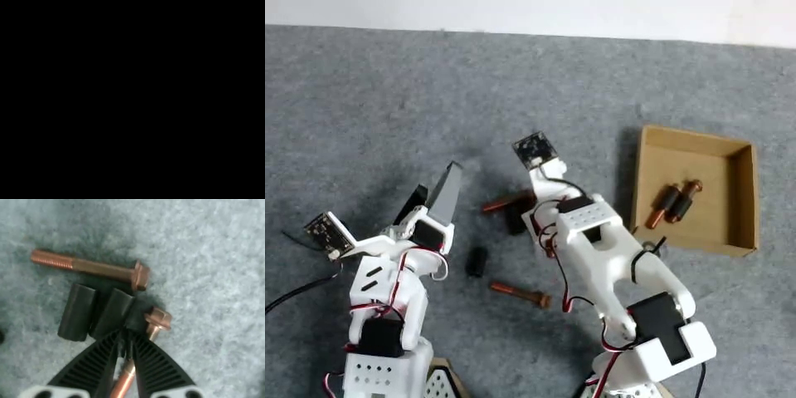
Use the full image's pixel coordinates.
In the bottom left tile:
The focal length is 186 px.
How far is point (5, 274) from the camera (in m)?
0.118
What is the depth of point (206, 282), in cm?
12.3
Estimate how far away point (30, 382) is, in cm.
12.4
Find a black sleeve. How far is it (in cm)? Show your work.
Location: (112, 312)
Edges: (102, 310), (123, 323)
Apparent size = √((123 − 102)² + (323 − 310)²) = 25 px
True size ≈ 1.6 cm
Depth = focal length × true size ÷ apparent size = 186 × 1.6 ÷ 25 = 11.9 cm
